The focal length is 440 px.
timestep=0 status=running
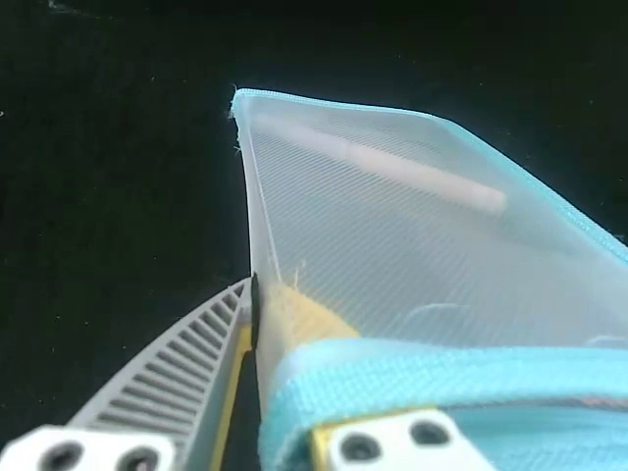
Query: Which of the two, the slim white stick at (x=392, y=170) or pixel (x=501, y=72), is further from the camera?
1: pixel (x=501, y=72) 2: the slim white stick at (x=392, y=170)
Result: 1
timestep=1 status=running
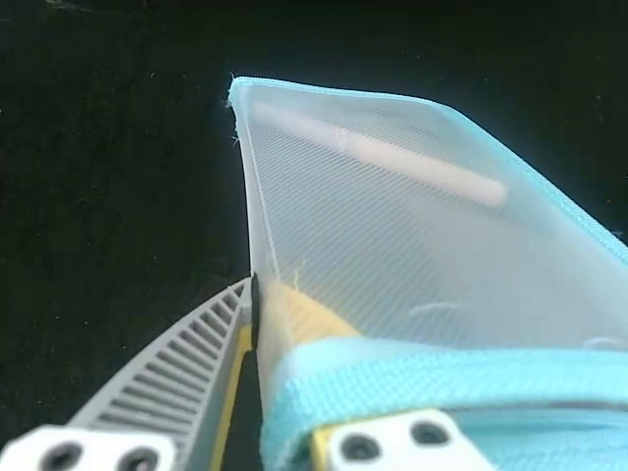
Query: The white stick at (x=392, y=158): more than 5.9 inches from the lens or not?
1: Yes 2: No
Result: 1
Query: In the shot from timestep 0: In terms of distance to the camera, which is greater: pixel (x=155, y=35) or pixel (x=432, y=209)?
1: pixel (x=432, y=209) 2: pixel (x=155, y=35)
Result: 2
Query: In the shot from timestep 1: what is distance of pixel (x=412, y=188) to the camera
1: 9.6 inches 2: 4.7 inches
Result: 1
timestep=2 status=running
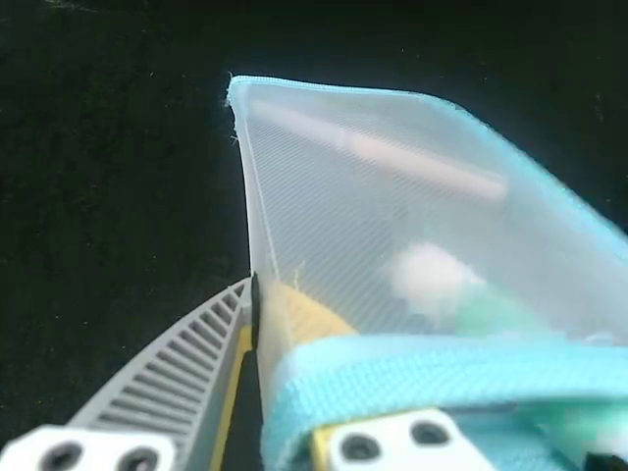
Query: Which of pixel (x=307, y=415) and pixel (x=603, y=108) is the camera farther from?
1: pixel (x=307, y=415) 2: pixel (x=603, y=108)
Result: 2
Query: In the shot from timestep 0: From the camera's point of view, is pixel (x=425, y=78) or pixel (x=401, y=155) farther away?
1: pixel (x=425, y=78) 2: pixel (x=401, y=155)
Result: 1
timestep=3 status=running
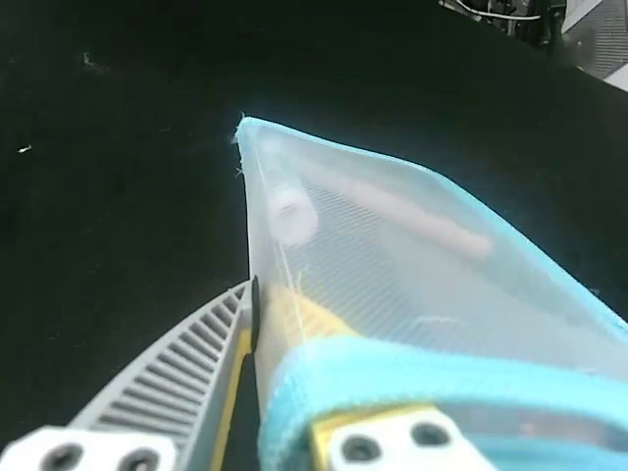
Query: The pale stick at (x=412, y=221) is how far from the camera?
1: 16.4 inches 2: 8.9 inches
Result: 2
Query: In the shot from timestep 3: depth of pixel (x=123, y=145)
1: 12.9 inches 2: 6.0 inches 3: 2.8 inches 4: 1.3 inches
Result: 1
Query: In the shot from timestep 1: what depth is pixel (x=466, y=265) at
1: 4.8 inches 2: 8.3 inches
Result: 2
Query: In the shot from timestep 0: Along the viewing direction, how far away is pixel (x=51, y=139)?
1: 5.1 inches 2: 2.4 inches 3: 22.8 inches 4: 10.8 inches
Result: 4
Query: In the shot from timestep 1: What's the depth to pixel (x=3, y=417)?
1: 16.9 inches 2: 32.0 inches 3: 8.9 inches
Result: 3
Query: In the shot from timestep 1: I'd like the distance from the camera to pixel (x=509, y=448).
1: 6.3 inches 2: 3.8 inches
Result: 2
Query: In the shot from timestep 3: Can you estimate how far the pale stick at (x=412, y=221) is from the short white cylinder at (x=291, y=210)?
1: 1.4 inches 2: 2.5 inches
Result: 2
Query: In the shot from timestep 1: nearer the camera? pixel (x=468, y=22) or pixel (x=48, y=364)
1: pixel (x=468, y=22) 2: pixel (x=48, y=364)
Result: 2
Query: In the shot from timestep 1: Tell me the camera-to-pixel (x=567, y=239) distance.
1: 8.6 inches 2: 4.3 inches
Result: 1
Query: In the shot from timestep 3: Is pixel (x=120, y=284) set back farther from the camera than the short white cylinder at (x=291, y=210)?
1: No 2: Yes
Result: 2
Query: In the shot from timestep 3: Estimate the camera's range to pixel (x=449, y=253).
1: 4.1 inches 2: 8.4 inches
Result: 2
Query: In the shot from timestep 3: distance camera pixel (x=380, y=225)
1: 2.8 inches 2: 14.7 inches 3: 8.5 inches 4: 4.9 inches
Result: 3
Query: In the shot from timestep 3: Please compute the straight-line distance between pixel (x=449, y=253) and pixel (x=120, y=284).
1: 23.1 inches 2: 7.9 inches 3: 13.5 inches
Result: 2
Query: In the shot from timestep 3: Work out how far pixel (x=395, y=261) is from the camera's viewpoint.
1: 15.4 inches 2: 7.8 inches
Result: 2
